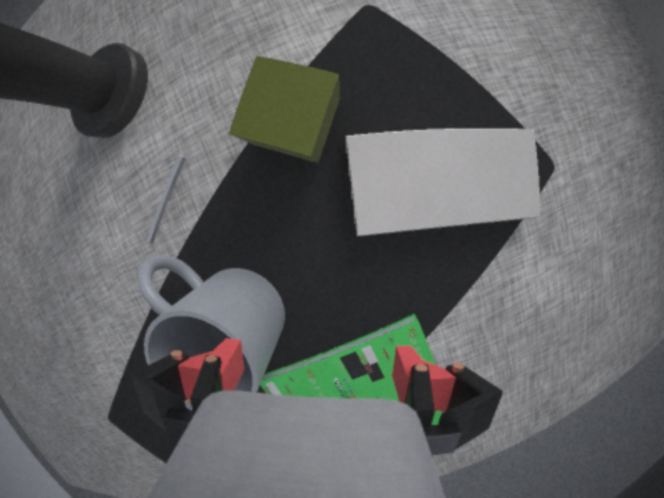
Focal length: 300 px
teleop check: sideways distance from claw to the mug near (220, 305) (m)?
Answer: Left by 0.058 m
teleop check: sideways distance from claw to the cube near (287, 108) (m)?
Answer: Left by 0.020 m
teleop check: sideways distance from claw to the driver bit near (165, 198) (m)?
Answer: Left by 0.129 m
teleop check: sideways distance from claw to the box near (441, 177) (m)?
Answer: Right by 0.080 m
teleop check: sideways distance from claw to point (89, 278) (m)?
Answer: Left by 0.247 m
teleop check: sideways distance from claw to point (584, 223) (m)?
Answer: Right by 0.242 m
